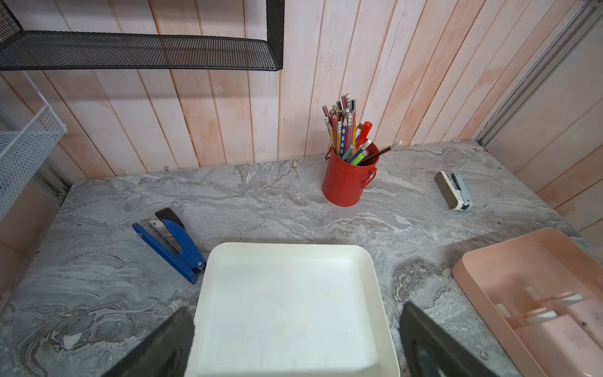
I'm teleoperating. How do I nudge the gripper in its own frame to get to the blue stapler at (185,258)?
Measured from the fingertips in the gripper's frame, the blue stapler at (185,258) lies 178 mm left, 153 mm down and 197 mm forward.

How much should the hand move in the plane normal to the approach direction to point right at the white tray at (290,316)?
Aligning the claw with the white tray at (290,316) in the gripper's own frame takes 9 mm left and 213 mm down.

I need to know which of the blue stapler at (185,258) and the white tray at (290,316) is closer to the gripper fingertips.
Between the blue stapler at (185,258) and the white tray, the end effector is closest to the white tray.

